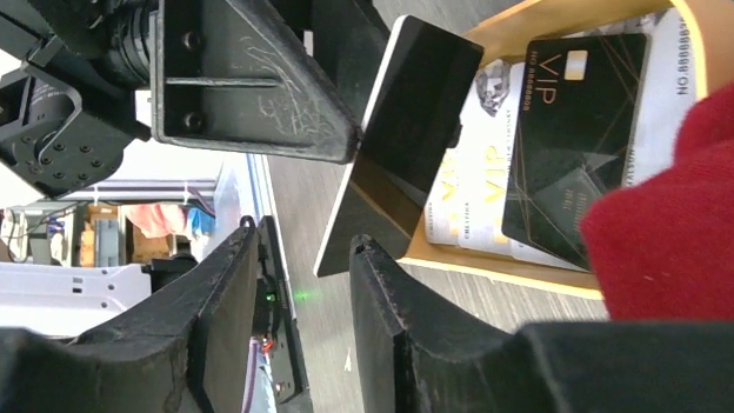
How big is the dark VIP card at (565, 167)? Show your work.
True size ≈ 8.4 cm
Endpoints: (550, 252), (589, 36)
Size in pixels = √((589 - 550)² + (252 - 36)²) = 219 px
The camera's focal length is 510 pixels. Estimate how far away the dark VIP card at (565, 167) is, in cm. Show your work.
Distance = focal length · true size / size in pixels = 510 · 8.4 / 219 = 19.6 cm
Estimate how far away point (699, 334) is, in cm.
3.4
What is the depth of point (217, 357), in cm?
8.1
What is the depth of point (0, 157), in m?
0.300
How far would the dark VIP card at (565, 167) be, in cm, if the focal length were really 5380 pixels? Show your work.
Distance = focal length · true size / size in pixels = 5380 · 8.4 / 219 = 206.4 cm
